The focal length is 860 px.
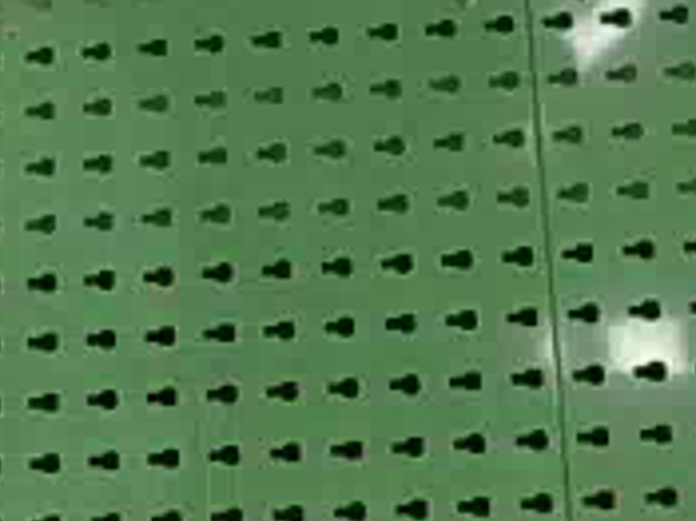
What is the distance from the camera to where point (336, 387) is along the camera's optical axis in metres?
0.713

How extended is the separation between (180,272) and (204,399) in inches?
4.21

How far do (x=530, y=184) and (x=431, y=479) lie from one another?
0.254 meters

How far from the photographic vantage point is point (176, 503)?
692 millimetres

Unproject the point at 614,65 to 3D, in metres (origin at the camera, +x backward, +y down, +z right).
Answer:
(-0.729, -0.164, 0.224)

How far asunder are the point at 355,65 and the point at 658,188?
0.272m

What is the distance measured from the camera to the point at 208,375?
27.67 inches

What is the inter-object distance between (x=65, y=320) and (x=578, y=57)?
0.484 metres

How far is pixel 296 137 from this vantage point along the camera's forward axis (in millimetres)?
725

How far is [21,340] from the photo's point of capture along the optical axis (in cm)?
70.7

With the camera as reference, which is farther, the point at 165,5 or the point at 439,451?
the point at 165,5

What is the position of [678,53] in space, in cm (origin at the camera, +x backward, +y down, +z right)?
(-72.9, -17.4, 27.7)

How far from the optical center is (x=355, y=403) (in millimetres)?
699

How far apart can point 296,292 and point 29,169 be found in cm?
25.3

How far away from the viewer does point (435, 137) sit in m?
0.723

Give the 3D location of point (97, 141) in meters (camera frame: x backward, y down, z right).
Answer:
(-0.726, -0.102, -0.215)

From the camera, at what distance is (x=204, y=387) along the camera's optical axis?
702 mm

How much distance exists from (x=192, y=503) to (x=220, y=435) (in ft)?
0.192

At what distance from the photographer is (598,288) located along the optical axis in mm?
708
